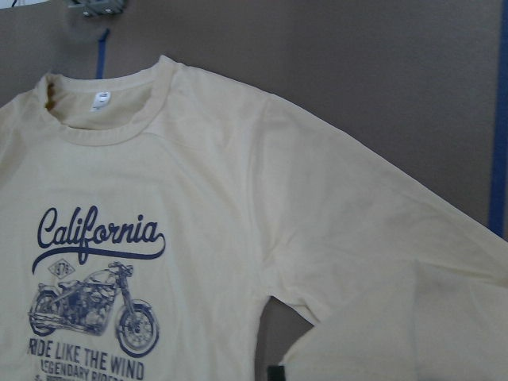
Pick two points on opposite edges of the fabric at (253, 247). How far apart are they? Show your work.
Actual size ~ 25.2 cm
Edge pixels: (253, 88), (253, 363)
Size in the image = 363 - 88 = 275 px
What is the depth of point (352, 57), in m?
0.326
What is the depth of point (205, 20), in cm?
38.7
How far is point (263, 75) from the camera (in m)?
0.356
